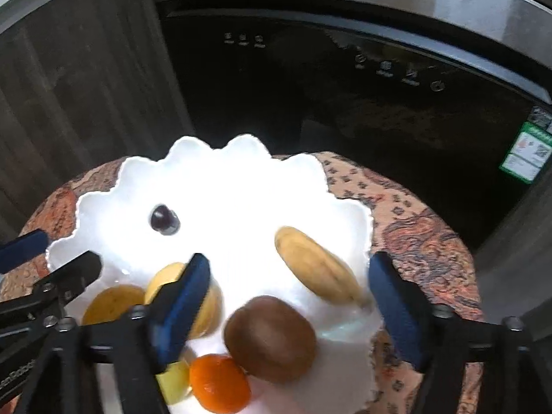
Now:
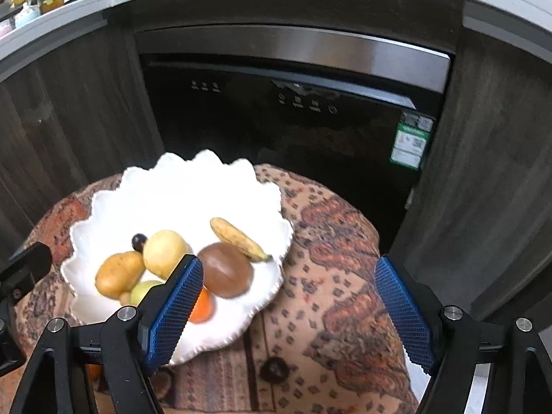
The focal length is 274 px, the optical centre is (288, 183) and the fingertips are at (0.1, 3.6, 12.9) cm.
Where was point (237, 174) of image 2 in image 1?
[294, 174]
